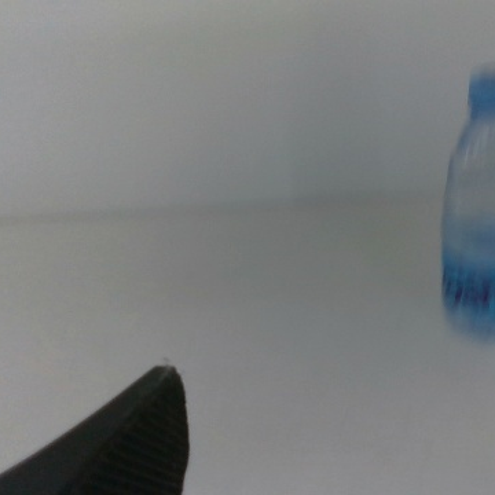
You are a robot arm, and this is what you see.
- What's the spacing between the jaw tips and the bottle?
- 28.1 centimetres
